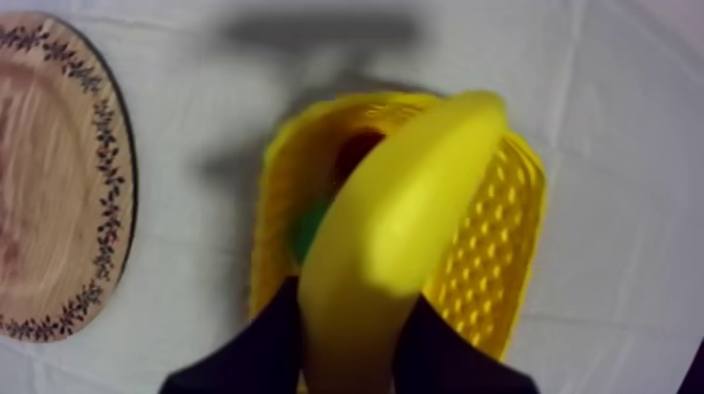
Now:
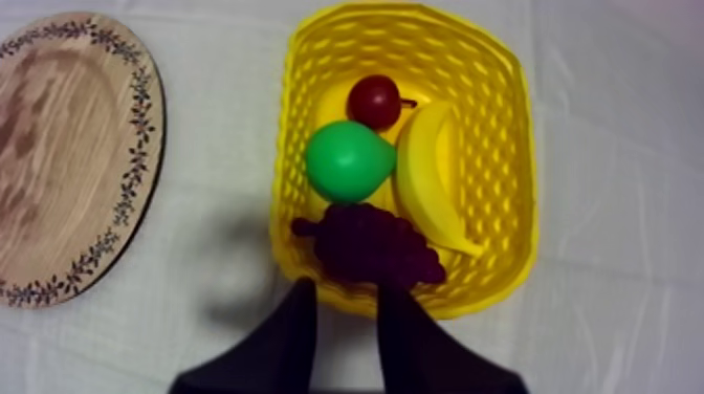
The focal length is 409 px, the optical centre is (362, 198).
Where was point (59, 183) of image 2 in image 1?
[35, 224]
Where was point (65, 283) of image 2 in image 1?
[59, 324]
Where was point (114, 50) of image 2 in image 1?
[71, 72]
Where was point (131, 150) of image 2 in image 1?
[102, 201]
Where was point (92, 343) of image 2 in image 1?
[91, 369]
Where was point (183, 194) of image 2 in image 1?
[162, 246]
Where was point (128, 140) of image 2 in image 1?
[97, 189]
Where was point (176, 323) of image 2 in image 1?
[166, 359]
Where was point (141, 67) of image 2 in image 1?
[103, 99]
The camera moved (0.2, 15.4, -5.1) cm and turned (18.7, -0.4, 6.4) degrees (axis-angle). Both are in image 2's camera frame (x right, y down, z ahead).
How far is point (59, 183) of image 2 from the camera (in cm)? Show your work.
Match in image 1: (35, 224)
Lens distortion: too large to triangulate
Depth by eye ≈ 29.8 cm
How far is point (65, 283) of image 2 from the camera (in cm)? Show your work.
Match in image 1: (59, 324)
Lens distortion: too large to triangulate
Depth by eye ≈ 27.8 cm
